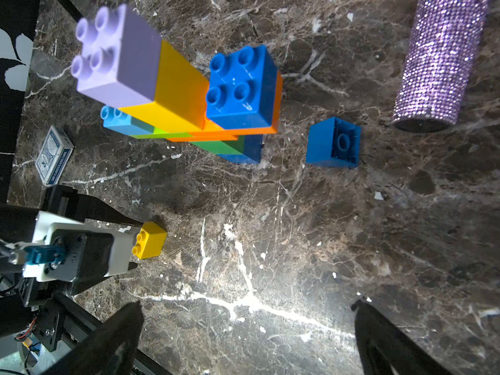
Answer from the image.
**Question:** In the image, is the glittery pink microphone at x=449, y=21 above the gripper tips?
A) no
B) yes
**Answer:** B

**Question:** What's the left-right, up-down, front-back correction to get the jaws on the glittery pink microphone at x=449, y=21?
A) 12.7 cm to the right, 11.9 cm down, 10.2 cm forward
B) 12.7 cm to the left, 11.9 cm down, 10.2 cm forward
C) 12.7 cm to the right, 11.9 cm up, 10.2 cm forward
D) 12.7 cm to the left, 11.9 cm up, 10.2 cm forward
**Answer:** C

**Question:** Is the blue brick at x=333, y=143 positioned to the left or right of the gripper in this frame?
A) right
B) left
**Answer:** A

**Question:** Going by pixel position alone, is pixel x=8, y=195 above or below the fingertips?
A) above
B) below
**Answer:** A

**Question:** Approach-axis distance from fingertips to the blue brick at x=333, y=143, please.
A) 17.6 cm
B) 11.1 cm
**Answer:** B

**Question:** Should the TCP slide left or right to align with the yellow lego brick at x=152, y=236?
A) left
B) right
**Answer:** A

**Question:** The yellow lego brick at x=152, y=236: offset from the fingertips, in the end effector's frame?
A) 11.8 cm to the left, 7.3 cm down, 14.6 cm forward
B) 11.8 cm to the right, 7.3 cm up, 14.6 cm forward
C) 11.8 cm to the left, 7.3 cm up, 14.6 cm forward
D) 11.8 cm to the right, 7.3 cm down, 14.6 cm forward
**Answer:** A

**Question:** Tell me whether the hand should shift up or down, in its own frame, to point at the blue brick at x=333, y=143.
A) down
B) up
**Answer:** B

